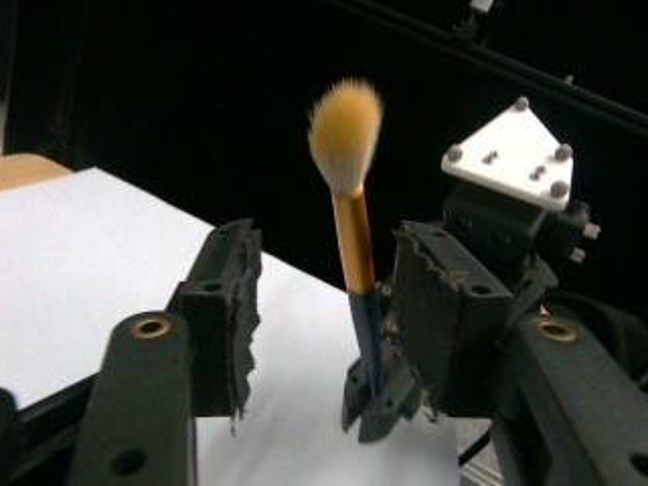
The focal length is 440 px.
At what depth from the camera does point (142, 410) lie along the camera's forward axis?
2.06 inches

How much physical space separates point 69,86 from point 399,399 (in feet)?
4.63

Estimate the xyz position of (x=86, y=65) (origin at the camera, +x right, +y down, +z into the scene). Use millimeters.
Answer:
(-678, -505, 1190)

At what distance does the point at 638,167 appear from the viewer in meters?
0.93

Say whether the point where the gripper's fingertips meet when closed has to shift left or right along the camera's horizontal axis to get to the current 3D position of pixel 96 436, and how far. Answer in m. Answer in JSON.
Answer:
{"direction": "left", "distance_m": 0.026}

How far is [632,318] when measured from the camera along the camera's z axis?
35.8 cm

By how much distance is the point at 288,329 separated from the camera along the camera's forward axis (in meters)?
0.42

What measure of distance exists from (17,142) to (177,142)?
1.759 feet

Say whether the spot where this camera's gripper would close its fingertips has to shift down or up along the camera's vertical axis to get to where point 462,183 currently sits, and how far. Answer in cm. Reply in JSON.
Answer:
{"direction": "up", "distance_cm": 3.7}

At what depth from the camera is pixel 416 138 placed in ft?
3.29

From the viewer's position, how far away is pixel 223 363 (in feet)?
0.25

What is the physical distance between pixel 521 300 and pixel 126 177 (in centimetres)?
130.1

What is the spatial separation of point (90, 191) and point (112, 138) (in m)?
0.88

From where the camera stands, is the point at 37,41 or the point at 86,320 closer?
the point at 86,320

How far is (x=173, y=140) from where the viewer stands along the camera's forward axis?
1185mm

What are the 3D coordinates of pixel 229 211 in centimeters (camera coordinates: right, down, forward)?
(-26.1, -8.6, 119.1)

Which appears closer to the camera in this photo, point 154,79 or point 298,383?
point 298,383

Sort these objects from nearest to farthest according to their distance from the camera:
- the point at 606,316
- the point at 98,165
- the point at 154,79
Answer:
the point at 606,316 → the point at 154,79 → the point at 98,165

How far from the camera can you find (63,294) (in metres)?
0.33

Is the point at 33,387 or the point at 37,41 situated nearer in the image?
the point at 33,387

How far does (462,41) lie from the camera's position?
0.94 metres

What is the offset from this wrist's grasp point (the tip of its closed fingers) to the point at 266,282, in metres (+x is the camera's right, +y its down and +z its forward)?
(-0.064, 0.036, 0.367)

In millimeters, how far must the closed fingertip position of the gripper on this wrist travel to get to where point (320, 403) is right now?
270

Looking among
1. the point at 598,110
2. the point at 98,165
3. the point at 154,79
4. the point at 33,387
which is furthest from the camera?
the point at 98,165

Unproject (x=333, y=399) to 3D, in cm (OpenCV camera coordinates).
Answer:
(0.6, 13.0, 36.5)

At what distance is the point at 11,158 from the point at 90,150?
2.850 feet

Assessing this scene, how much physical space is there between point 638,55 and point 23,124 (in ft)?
5.10
